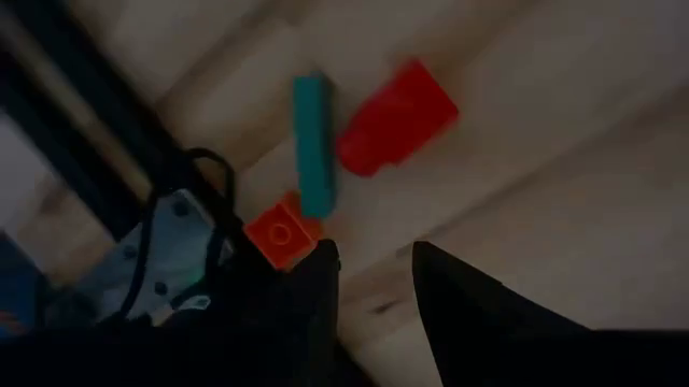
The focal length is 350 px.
If I exchange the positions of the small orange cube located at (279, 233) and the red block located at (397, 116), which way does the red block located at (397, 116) travel in this photo, left or right?
a. right
b. left
=> b
If the small orange cube located at (279, 233) were pushed sideways until it fit snugly against the red block located at (397, 116), which way would it travel in the photo, left or right?
a. right
b. left
=> a
